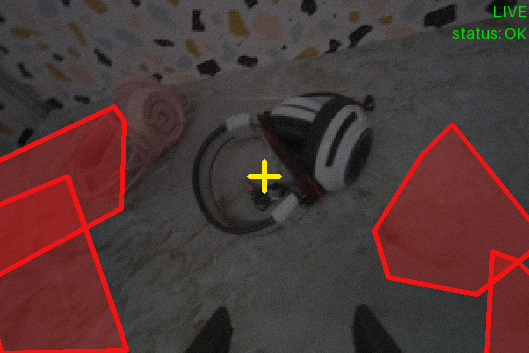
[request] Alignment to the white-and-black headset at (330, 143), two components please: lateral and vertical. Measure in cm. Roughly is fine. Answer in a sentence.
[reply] Slide 4 centimetres to the right and 0 centimetres up.
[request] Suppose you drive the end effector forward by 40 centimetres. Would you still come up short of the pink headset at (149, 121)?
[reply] no
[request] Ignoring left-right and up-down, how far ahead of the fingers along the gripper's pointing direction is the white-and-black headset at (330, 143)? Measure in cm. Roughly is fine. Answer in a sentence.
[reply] The white-and-black headset at (330, 143) is 18 centimetres ahead.
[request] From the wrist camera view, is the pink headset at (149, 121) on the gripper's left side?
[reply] yes
